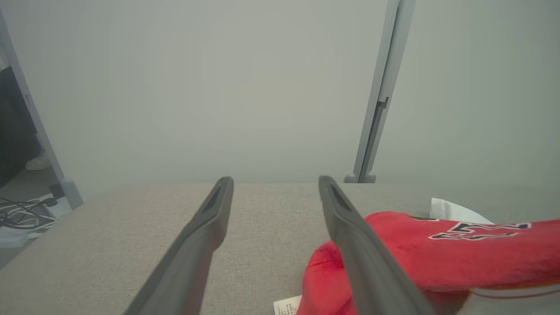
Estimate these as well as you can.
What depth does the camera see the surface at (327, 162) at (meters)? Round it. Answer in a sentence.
The distance from the camera to the surface at (327, 162) is 0.74 meters.

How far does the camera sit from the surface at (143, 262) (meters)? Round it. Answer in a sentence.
The camera is separated from the surface at (143, 262) by 0.26 meters.

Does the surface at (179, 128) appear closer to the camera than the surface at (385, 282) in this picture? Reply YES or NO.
NO.

